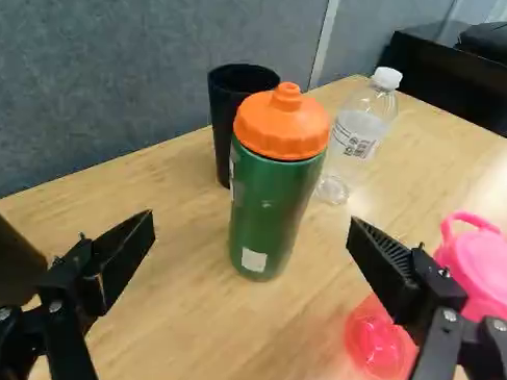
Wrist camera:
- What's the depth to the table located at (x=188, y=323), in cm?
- 25.2 cm
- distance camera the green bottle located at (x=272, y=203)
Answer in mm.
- 187 mm
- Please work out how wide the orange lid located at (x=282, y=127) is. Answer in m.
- 0.066 m
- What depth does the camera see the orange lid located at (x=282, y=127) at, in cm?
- 15.7 cm
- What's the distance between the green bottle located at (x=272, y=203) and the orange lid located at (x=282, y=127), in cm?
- 6.1 cm
